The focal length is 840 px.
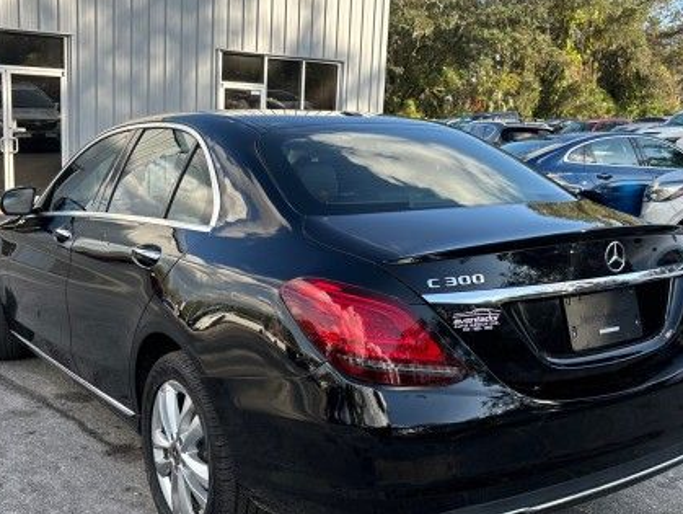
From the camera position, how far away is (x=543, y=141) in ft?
39.9

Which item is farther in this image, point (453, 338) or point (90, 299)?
point (90, 299)

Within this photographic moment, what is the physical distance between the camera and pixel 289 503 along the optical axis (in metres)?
2.52

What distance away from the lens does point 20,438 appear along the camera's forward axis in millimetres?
4006

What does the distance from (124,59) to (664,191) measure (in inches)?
408

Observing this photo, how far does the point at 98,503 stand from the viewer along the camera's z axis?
3353 mm

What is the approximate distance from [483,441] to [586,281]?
0.62 m

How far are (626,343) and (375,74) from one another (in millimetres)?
15800

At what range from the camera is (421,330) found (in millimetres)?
2354

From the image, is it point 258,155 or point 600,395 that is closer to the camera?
point 600,395

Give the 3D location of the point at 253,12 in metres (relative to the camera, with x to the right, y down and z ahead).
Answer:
(-1.64, -4.54, 15.77)

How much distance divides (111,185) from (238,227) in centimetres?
124

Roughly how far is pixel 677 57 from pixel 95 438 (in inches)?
1882

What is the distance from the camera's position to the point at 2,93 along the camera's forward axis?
13474 millimetres

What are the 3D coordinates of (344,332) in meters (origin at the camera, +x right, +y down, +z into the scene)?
(0.01, 0.21, 2.37)

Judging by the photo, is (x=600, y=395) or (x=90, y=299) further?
(x=90, y=299)

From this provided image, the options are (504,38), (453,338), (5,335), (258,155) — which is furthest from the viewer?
(504,38)

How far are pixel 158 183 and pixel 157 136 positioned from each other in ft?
1.05

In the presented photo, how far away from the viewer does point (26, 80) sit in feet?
44.7

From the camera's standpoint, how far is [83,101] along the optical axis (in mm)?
14191

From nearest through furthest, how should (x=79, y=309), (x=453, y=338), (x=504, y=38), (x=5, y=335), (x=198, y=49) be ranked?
1. (x=453, y=338)
2. (x=79, y=309)
3. (x=5, y=335)
4. (x=198, y=49)
5. (x=504, y=38)

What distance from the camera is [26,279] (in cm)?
444

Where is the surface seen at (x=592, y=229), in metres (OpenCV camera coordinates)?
(0.83, -0.09, 2.81)
